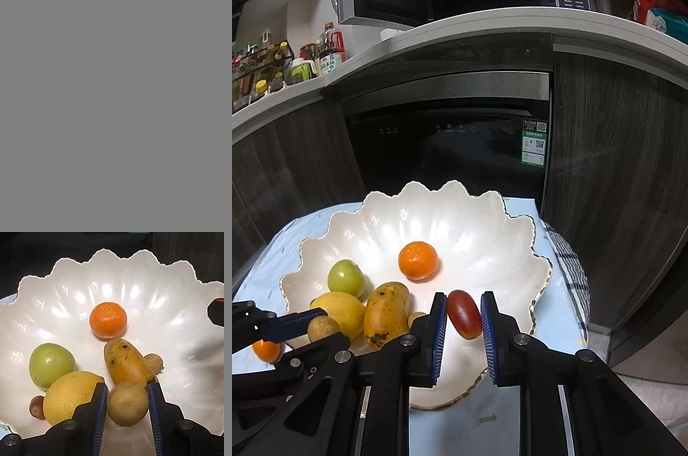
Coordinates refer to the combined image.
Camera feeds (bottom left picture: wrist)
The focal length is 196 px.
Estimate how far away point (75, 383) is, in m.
0.144
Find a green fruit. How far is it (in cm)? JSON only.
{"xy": [52, 365], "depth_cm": 16.8}
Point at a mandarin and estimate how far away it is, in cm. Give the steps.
Pixel: (108, 320)
Edges: (89, 321), (127, 321)
Apparent size = 127 - 89 = 38 px
Real size ≈ 4.4 cm
Distance from the camera = focal length × real size / apparent size = 196 × 4.4 / 38 = 22.7 cm
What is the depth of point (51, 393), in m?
0.139
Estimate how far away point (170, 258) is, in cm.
44.7
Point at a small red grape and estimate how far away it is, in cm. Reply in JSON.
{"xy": [37, 407], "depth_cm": 14.9}
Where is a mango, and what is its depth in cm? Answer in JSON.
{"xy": [127, 366], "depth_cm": 16.1}
